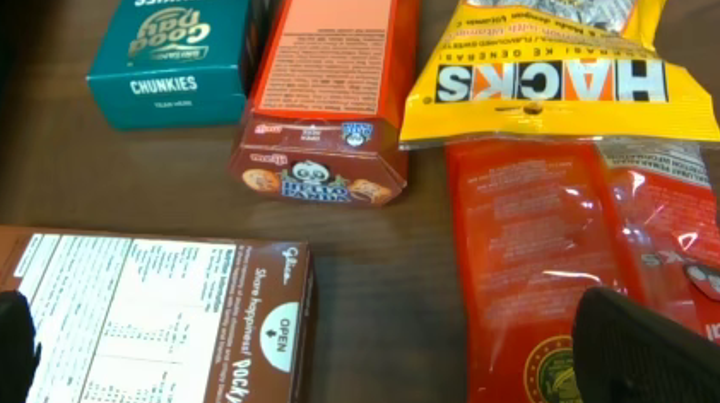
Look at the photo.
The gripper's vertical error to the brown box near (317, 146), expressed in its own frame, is 31 mm down.
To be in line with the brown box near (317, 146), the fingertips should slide 9 mm to the right.
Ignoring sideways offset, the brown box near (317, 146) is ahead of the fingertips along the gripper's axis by 138 mm.
